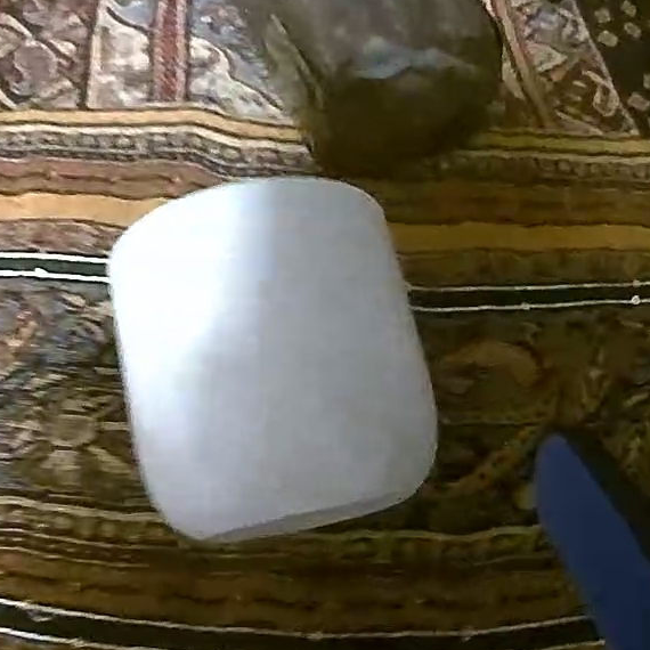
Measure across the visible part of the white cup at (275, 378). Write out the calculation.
Real size ≈ 7.1 cm
Edge pixels: (236, 182), (305, 528)
Size in the image = √((305 - 236)² + (528 - 182)²) = 353 px
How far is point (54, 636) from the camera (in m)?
0.151
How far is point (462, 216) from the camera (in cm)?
21.7
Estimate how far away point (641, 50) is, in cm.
26.1
